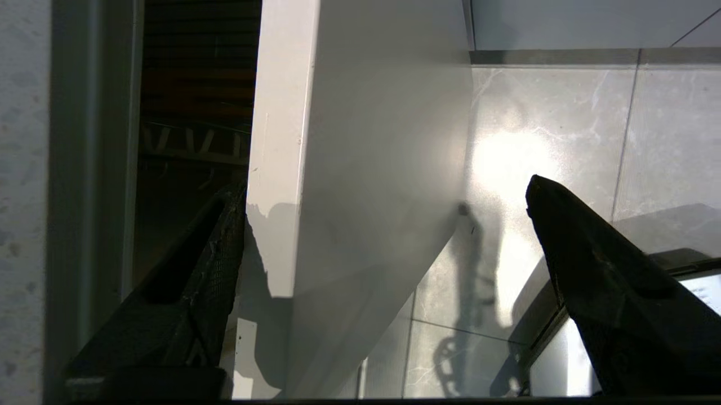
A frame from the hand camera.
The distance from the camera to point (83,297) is 16.8 cm.
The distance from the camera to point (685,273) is 49.3 cm.
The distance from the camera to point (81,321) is 17.1 cm.
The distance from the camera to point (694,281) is 49.2 cm.
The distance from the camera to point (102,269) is 17.4 cm.
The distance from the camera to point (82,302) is 16.9 cm.
